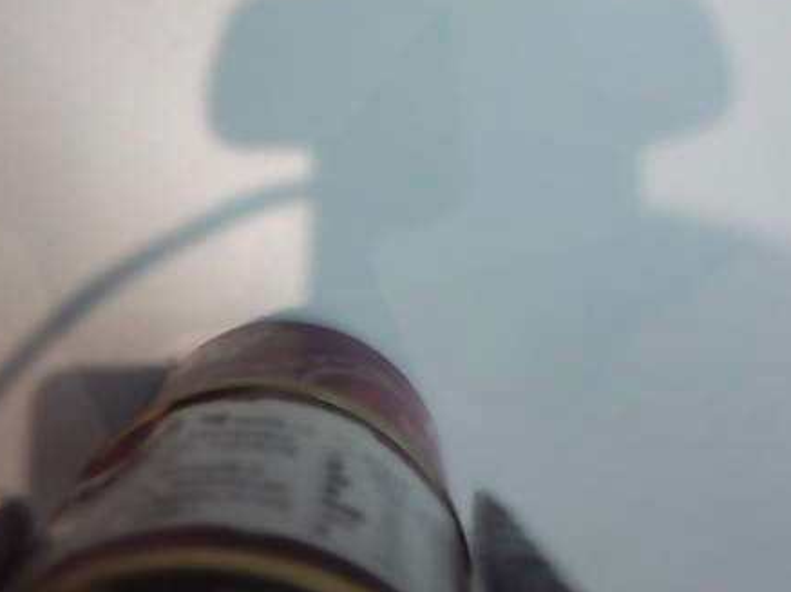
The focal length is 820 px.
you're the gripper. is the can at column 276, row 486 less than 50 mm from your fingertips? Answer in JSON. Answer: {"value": true}
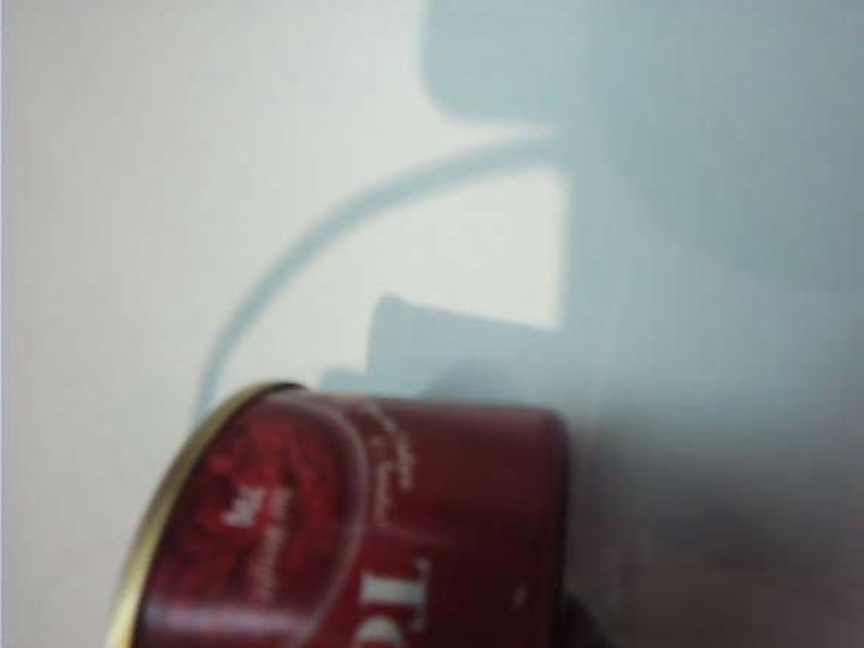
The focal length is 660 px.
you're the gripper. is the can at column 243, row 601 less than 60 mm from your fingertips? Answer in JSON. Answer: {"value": true}
